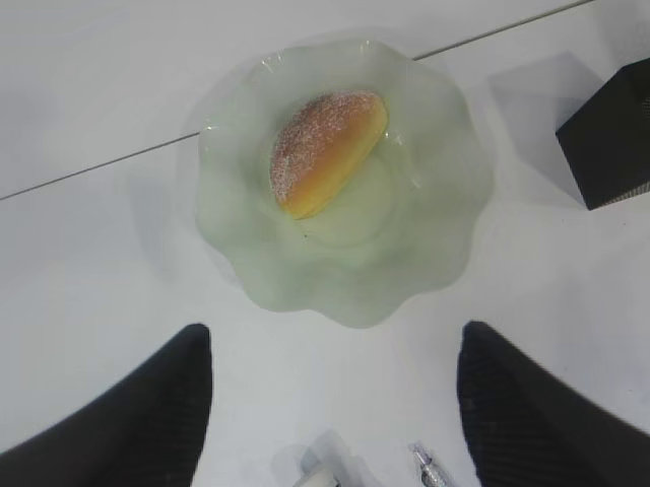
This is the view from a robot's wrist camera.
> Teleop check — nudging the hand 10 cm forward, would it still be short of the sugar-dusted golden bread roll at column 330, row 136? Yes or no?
yes
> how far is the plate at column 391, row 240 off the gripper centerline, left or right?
right 5.0 cm
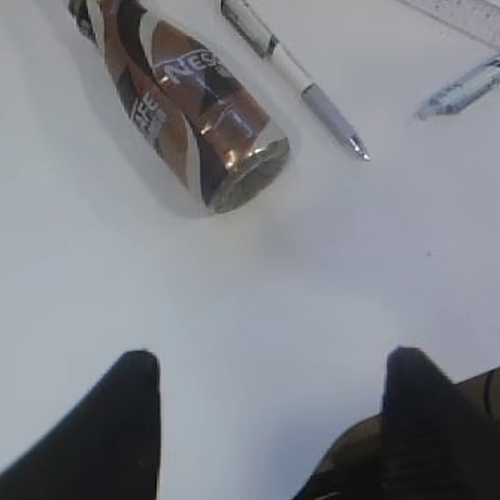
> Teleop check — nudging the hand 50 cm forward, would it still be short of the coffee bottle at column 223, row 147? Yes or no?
no
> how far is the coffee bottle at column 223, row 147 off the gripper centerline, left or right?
left 2.2 cm
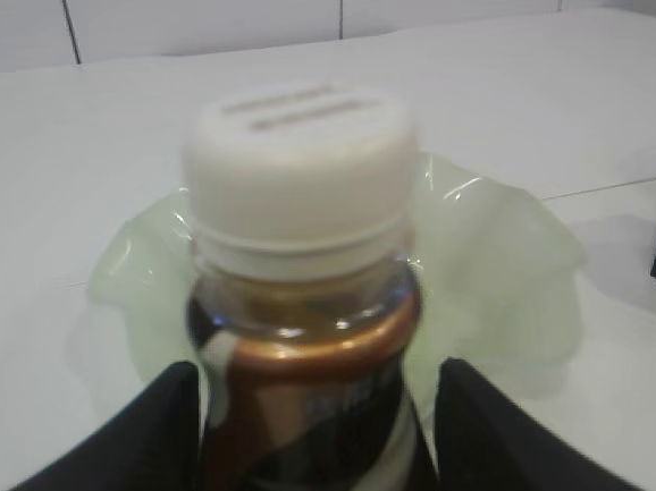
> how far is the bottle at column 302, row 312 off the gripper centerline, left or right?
left 0.3 cm
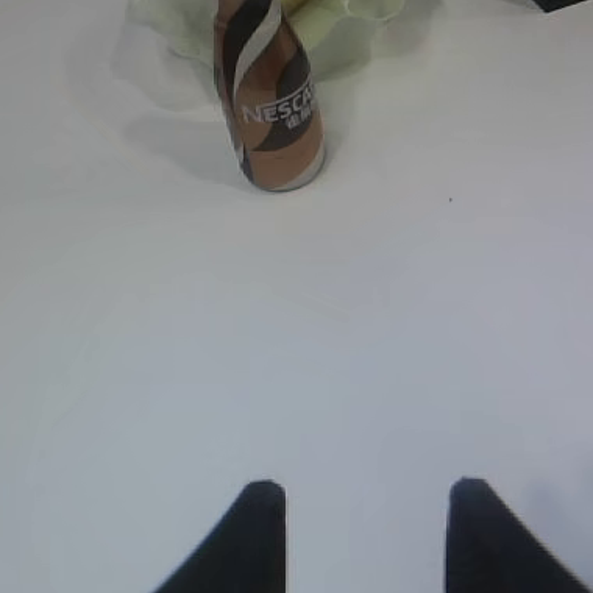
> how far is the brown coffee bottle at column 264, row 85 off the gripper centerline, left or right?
left 5.3 cm
